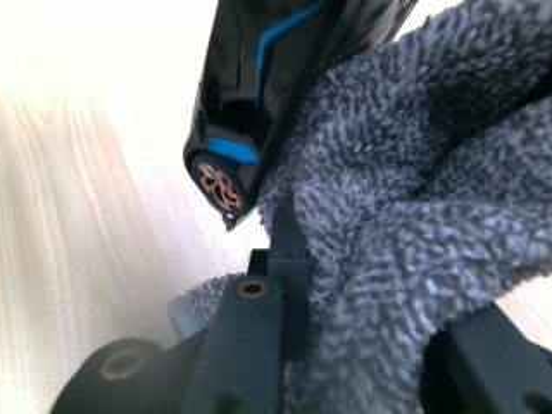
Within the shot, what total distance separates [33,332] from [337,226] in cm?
17.9

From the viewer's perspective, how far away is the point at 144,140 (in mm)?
259

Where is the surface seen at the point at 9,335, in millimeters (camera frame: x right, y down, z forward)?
(-130, 63, 189)

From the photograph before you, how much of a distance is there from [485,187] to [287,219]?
1.75 inches

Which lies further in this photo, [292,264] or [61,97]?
[61,97]

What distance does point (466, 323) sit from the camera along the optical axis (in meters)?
0.06

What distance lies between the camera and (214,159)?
9.9cm

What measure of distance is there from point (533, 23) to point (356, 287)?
54 mm

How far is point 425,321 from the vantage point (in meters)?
0.06

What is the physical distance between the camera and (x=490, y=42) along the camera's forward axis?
0.209 ft

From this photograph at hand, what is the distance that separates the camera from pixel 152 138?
0.852 ft

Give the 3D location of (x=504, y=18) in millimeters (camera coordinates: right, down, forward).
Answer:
(39, -32, 61)

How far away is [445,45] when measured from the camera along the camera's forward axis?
0.07m

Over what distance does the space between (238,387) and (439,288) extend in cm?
3.7

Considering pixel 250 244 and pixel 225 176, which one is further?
pixel 250 244

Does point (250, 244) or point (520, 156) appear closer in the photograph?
point (520, 156)

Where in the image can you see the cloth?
(466, 199)

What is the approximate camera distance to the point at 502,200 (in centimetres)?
6.6
